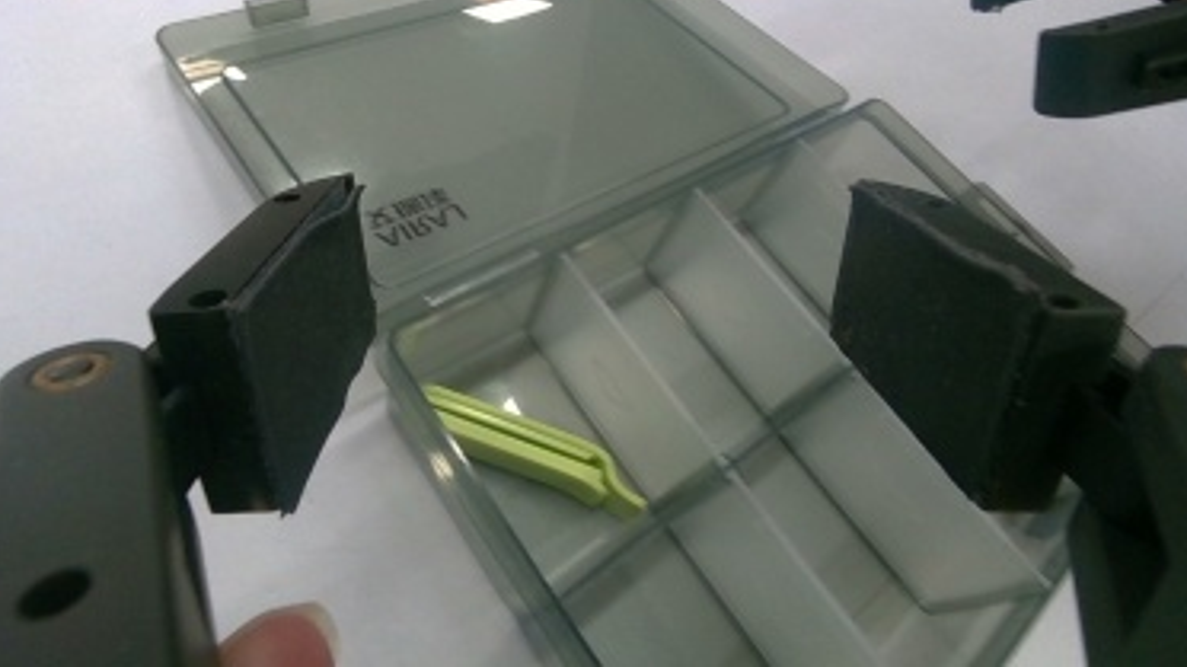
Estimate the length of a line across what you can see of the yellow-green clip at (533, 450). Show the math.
True size ≈ 1.3 cm
Endpoints: (524, 475), (544, 425)
Size in pixels = √((544 − 524)² + (475 − 425)²) = 54 px
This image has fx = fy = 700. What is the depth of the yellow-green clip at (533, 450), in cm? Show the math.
Distance = focal length × true size / size in pixels = 700 × 1.3 / 54 = 16.9 cm
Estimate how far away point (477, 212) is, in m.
0.220
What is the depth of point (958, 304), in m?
0.067
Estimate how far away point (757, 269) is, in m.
0.191
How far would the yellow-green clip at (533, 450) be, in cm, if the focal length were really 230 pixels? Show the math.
Distance = focal length × true size / size in pixels = 230 × 1.3 / 54 = 5.5 cm
